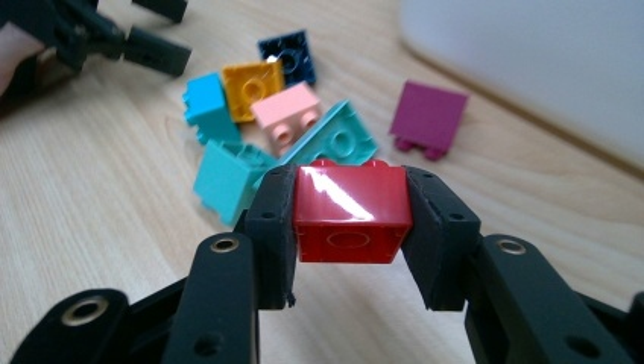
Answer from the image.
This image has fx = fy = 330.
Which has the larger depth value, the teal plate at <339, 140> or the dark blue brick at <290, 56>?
dark blue brick

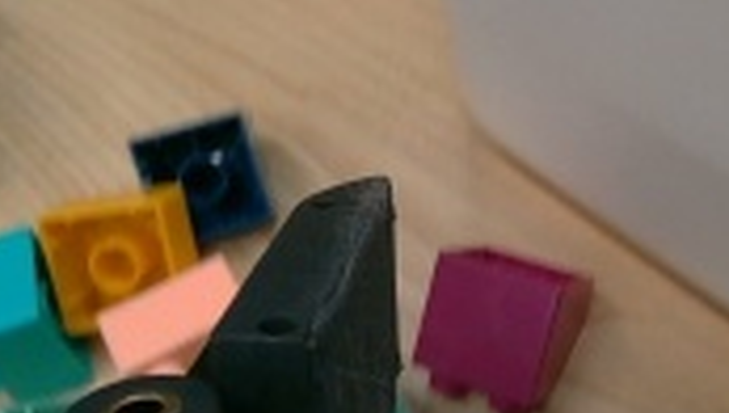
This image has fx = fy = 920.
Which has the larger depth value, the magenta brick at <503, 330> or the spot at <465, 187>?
spot at <465, 187>

